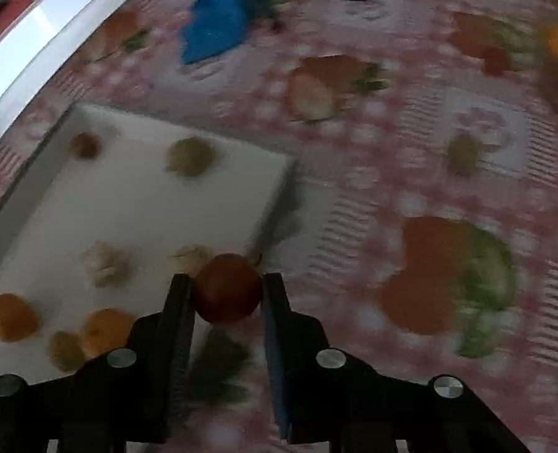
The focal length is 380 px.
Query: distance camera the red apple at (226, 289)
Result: 4.7 inches
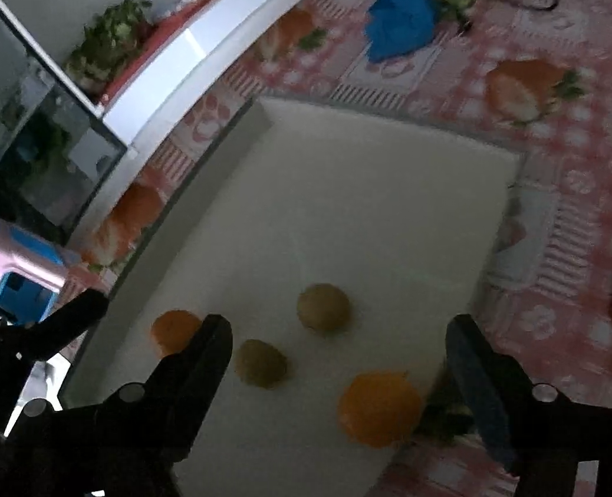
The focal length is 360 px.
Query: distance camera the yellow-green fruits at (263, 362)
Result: 7.1 inches
